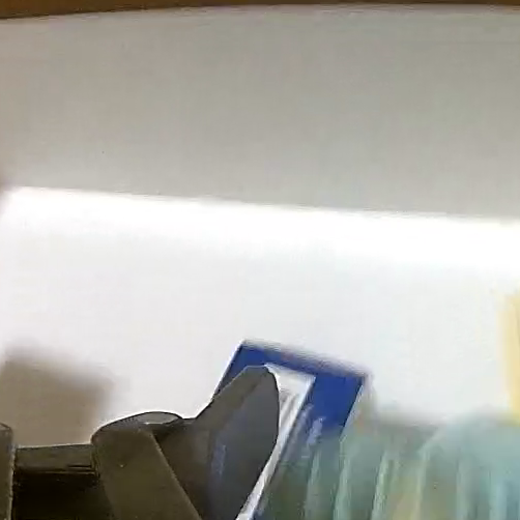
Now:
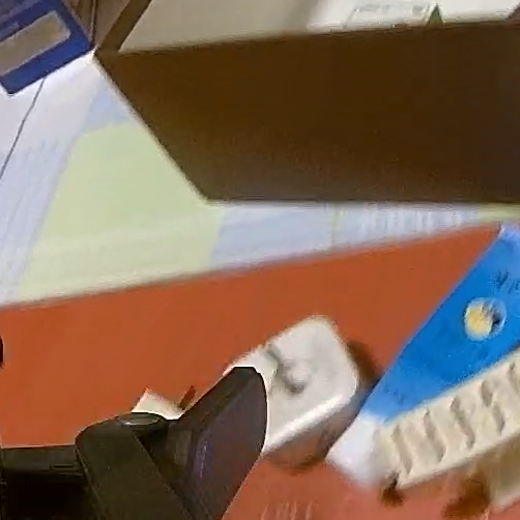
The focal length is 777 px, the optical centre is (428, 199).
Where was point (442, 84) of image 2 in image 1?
out of view
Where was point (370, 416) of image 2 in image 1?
out of view
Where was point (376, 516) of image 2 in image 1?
out of view
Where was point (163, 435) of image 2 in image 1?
on the gripper
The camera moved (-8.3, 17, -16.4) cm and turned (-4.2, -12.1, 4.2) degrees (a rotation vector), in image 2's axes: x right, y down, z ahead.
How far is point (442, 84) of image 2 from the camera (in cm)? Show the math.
Same point in image 1: out of view, so can't triangulate
Depth by eye ≈ 30.5 cm
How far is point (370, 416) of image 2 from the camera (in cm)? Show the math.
Same point in image 1: out of view, so can't triangulate
Depth by eye ≈ 29.4 cm
